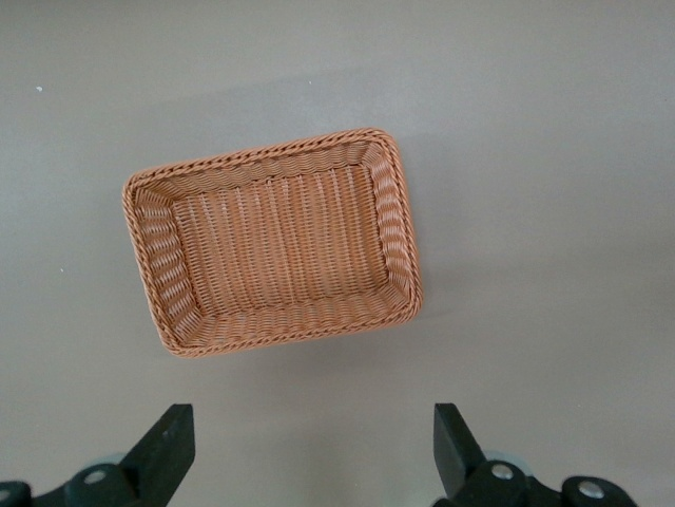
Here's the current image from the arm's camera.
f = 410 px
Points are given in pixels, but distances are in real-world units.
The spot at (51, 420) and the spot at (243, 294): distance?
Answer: About 0.363 m.
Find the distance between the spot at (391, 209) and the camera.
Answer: About 0.517 m.
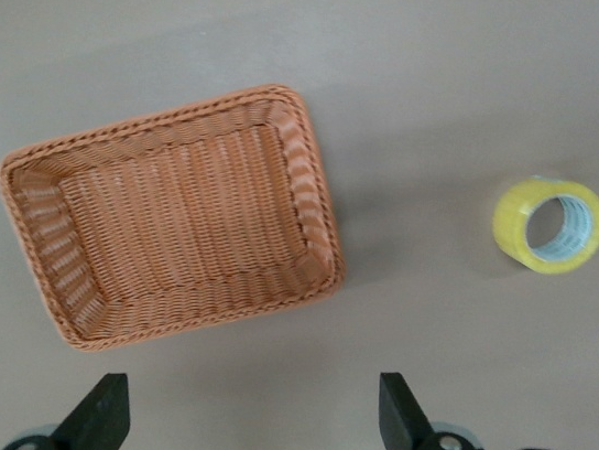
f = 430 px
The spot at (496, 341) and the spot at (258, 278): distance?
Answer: About 0.333 m.
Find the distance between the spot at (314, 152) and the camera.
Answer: About 0.456 m.
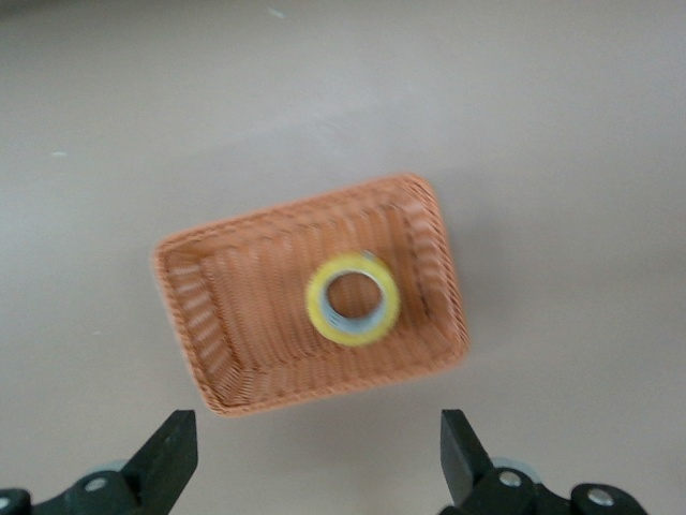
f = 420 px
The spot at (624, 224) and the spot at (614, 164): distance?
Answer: About 0.078 m.
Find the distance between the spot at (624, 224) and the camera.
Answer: About 0.530 m.
